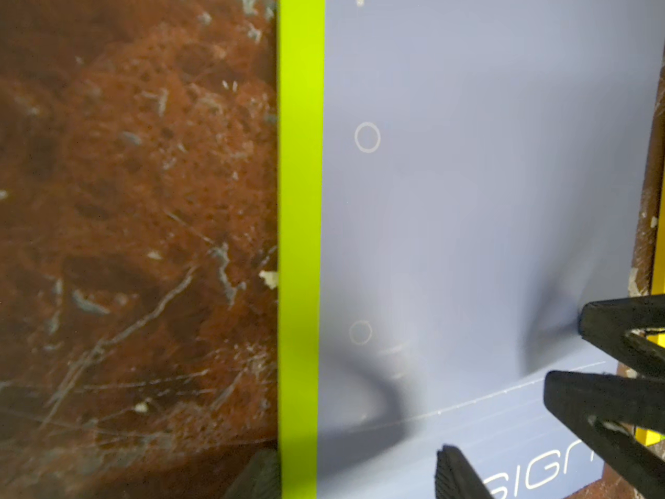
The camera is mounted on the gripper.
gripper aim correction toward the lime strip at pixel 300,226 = Left by 14 millimetres, up by 57 millimetres
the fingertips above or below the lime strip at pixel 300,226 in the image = Below
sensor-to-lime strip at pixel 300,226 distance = 87 millimetres
